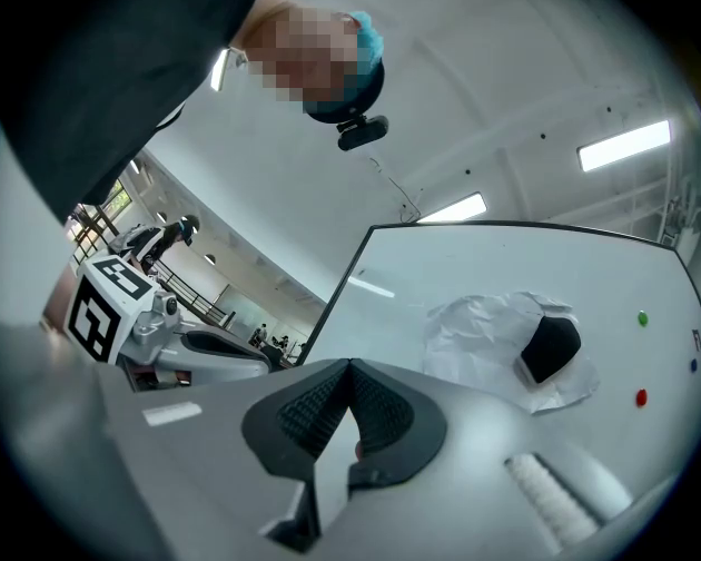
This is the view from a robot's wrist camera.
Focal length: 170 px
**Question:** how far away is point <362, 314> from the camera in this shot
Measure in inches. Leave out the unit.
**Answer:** 14.4

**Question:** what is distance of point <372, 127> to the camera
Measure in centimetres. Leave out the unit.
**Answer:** 33.6

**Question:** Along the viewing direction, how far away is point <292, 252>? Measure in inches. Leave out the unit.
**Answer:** 126.9

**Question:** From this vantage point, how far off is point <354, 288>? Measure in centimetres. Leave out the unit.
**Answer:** 42.7

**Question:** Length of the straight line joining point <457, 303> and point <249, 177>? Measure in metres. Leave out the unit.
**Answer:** 3.306

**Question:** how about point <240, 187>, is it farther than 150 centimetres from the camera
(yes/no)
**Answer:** Yes.

